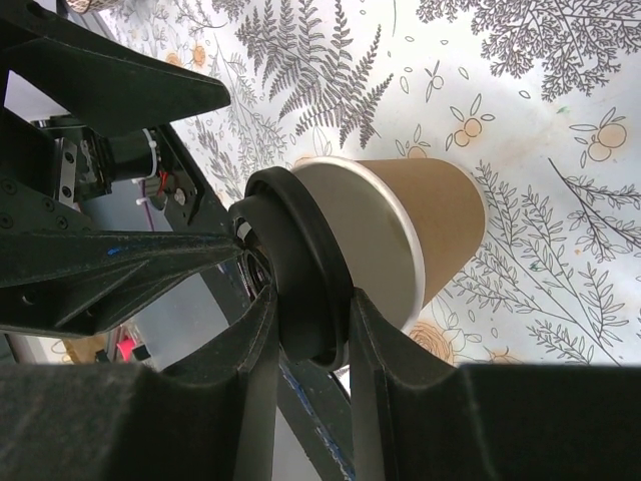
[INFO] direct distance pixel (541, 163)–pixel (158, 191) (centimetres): 43.7
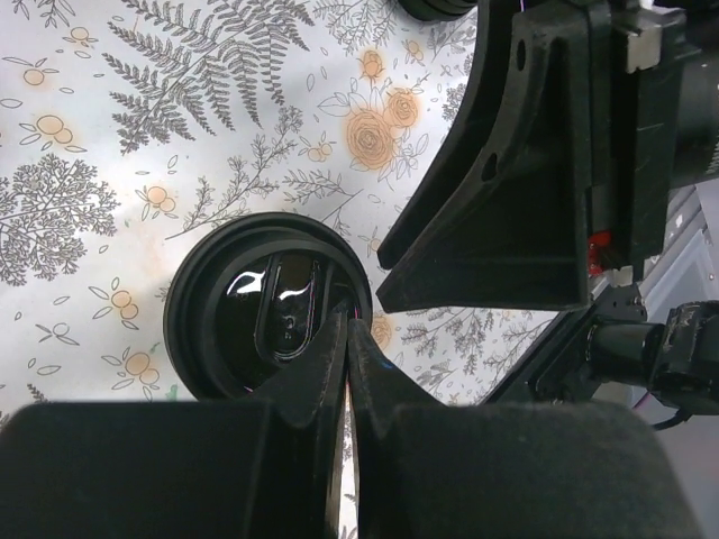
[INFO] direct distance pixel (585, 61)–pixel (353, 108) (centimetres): 22.3
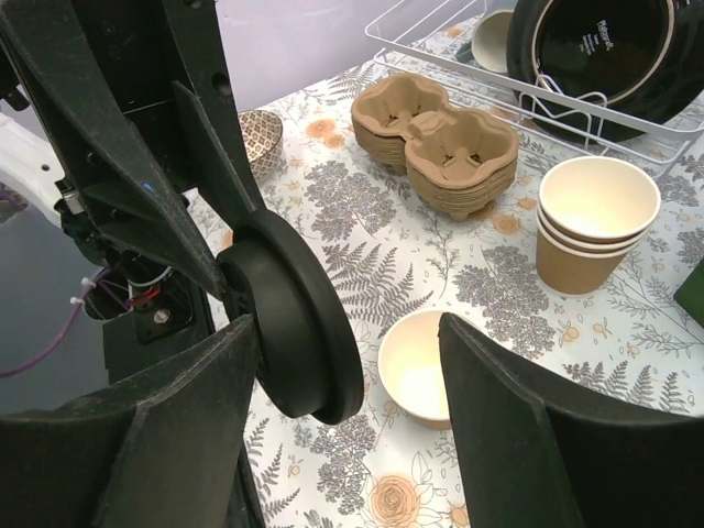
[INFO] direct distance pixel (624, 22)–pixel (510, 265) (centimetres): 26.5
